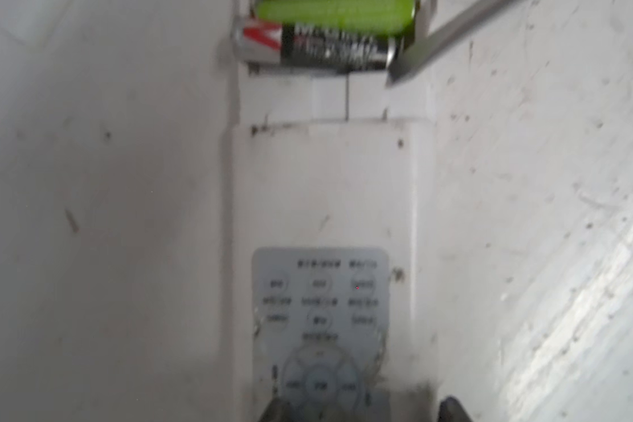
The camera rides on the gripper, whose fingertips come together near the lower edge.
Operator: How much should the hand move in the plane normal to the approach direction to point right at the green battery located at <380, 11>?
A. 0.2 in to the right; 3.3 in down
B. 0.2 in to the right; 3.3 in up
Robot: B
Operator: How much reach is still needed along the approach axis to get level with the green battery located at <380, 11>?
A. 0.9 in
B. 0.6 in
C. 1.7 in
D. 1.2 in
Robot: C
